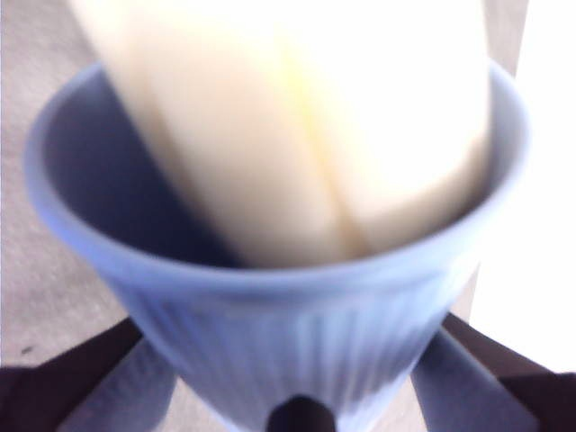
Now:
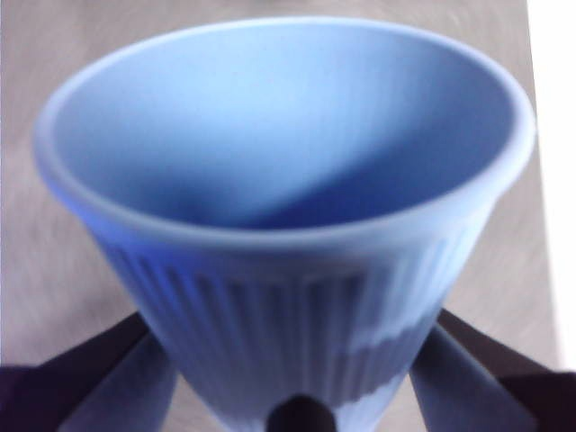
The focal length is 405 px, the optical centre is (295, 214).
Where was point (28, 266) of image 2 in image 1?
out of view
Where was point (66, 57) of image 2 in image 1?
out of view
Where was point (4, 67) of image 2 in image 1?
out of view
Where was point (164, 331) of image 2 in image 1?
on the gripper
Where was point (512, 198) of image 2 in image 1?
hidden
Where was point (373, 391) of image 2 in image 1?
on the gripper
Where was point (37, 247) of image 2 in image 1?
out of view
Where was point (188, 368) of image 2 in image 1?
on the gripper
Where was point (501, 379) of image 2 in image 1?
on the gripper
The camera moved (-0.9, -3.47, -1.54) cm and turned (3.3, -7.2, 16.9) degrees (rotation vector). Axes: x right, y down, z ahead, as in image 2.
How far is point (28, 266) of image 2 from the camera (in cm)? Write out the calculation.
Match in image 1: out of view, so can't triangulate
Depth: about 16.9 cm
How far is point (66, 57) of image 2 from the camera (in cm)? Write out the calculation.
Match in image 1: out of view, so can't triangulate
Depth: about 17.5 cm
